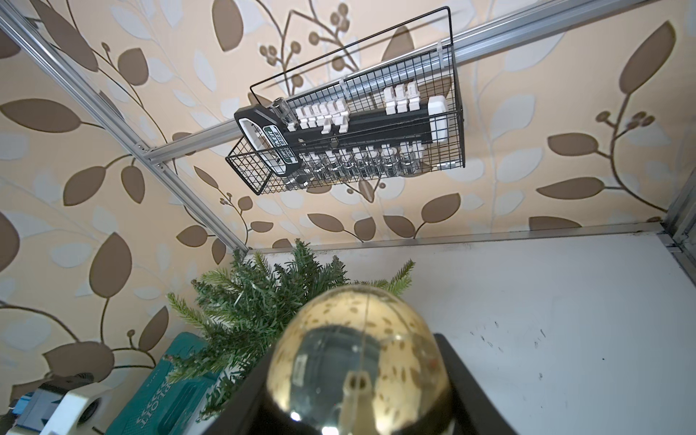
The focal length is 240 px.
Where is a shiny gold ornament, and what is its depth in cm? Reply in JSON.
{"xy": [359, 373], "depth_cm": 6.1}
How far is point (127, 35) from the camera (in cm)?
50.0
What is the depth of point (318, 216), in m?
0.719
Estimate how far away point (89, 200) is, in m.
0.608
